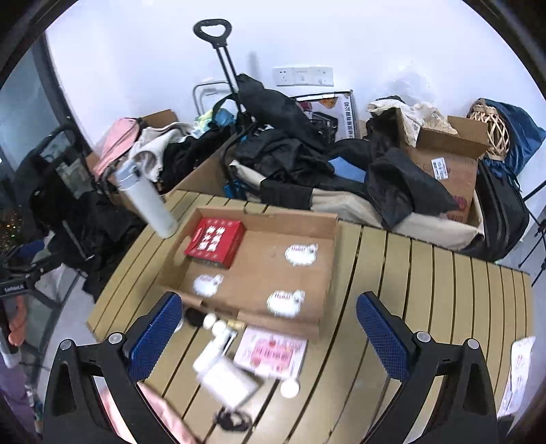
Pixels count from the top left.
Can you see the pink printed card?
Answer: Yes
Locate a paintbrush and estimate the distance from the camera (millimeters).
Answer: Not in view
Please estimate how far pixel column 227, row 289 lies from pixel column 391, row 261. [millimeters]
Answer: 329 mm
